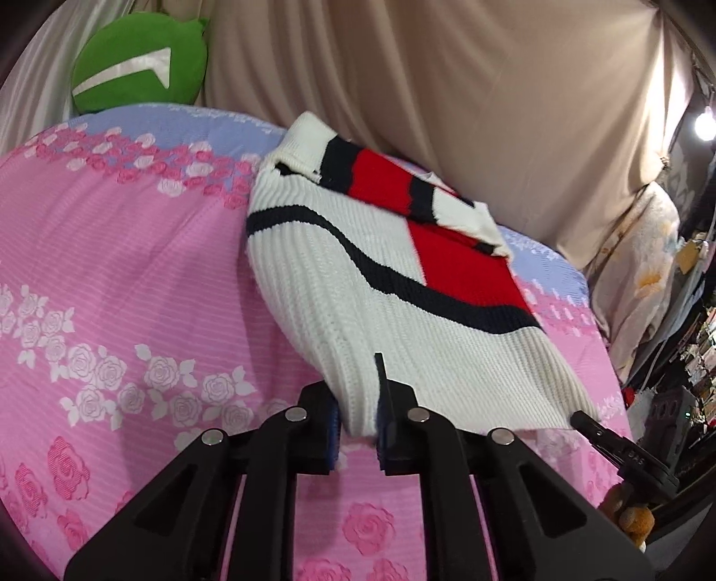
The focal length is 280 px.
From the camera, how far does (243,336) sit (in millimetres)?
184

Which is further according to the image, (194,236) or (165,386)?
(194,236)

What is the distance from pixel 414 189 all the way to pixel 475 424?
14.04 inches

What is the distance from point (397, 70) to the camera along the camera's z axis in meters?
0.404

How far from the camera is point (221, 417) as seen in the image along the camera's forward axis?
141 mm

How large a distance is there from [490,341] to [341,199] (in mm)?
247

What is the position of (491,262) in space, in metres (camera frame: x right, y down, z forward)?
(0.224, -0.050, 0.425)

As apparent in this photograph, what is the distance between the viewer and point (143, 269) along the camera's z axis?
0.174 meters

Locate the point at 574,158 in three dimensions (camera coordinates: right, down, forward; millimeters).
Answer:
(564, -349, 491)

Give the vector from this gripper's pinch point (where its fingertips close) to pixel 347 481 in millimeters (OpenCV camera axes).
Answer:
(-7, 84, 14)

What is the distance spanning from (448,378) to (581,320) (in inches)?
25.19

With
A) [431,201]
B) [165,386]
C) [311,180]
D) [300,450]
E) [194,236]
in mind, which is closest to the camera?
[300,450]

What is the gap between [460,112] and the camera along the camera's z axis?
0.453m

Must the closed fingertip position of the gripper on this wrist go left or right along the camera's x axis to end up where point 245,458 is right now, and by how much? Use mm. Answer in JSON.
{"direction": "left", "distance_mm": 32}

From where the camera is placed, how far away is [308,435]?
0.073 metres

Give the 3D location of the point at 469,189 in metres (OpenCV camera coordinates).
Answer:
(0.272, -0.250, 0.606)

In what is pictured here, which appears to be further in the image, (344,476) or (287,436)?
(344,476)

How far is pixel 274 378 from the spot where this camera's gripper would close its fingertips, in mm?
76

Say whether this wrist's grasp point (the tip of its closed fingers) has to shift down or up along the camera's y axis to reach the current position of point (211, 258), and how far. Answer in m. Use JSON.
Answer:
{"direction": "up", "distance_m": 0.064}

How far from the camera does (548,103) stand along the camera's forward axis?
397 millimetres

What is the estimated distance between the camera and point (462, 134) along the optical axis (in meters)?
0.493

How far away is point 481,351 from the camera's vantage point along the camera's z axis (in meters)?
0.253

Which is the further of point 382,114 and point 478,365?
point 382,114

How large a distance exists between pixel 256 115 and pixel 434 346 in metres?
0.600

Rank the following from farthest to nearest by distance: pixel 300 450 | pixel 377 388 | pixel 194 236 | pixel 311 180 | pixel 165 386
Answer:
pixel 311 180 → pixel 194 236 → pixel 165 386 → pixel 377 388 → pixel 300 450

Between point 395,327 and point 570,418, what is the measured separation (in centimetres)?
21.5

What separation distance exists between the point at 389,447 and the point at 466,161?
2.079ft
